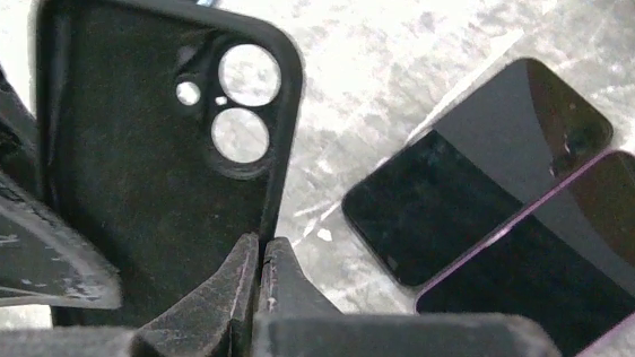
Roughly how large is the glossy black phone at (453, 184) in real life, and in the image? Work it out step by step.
Actual size ≈ 14.9 cm
Opposite edges: (369, 249), (576, 91)
Size in pixels = sqrt((576 - 369)^2 + (249 - 91)^2) = 260 px
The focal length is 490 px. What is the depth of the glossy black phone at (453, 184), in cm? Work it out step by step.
Depth = focal length * actual size / size in pixels = 490 * 14.9 / 260 = 28.1 cm
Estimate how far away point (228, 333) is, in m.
0.08
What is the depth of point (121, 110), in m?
0.14
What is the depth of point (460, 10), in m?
0.32
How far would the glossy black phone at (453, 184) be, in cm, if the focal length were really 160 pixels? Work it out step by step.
Depth = focal length * actual size / size in pixels = 160 * 14.9 / 260 = 9.2 cm
